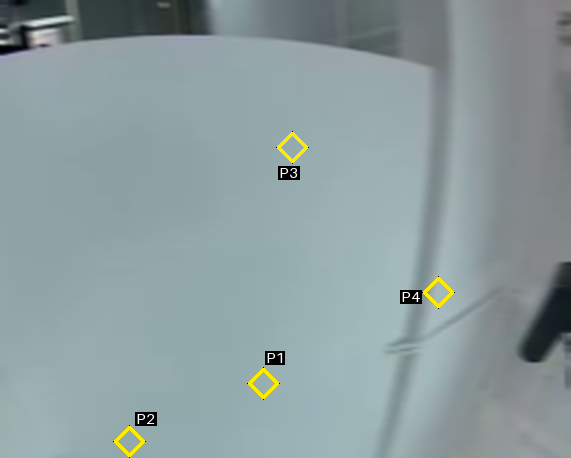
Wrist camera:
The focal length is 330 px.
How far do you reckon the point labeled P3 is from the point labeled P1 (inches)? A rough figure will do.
27 inches

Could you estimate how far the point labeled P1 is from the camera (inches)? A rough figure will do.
38 inches

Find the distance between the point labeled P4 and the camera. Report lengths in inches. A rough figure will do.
53 inches

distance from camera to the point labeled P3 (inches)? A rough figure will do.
34 inches

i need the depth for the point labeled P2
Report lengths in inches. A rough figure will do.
28 inches

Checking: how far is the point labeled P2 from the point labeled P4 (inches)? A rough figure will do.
50 inches

